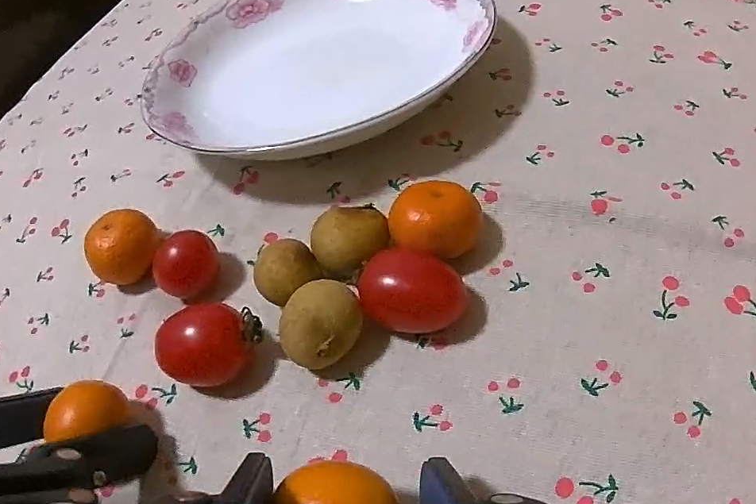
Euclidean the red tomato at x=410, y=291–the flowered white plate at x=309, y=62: 7.2 inches
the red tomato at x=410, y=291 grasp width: 1.5 inches
